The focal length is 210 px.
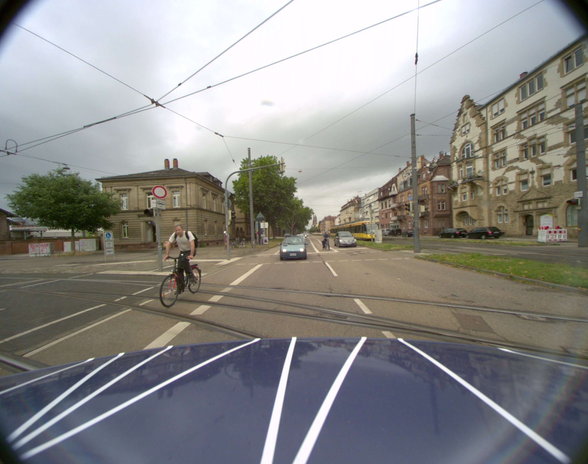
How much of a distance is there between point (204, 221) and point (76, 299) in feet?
79.7

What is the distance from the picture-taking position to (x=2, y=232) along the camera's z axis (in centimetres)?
4385

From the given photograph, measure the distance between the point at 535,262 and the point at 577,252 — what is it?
565cm

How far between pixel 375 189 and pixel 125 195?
228 ft

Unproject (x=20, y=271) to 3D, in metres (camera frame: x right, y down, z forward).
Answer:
(-18.46, 2.47, 13.89)

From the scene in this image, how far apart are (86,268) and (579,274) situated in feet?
75.9

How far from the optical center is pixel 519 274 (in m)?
6.30

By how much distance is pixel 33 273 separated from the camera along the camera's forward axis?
11.8m

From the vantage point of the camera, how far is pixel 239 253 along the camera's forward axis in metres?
19.6

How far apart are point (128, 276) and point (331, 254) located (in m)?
12.1

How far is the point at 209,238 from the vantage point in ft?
101

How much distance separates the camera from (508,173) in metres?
26.2

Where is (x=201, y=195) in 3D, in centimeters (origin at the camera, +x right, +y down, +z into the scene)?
(-1320, -550, 2911)

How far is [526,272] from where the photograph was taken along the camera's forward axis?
648cm

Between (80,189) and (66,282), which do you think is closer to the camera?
(66,282)

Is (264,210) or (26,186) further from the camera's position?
(264,210)

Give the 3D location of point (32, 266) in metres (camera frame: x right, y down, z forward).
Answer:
(-19.75, 2.43, 15.54)

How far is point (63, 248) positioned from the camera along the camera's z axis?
28.1 metres

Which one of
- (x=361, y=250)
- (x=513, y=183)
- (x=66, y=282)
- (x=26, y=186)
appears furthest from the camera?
(x=513, y=183)

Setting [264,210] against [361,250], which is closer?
[361,250]

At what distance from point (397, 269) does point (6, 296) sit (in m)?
13.9

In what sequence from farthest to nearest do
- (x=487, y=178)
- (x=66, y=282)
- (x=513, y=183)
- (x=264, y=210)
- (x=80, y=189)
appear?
(x=264, y=210)
(x=487, y=178)
(x=513, y=183)
(x=80, y=189)
(x=66, y=282)

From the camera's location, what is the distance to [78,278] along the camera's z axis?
30.5 ft
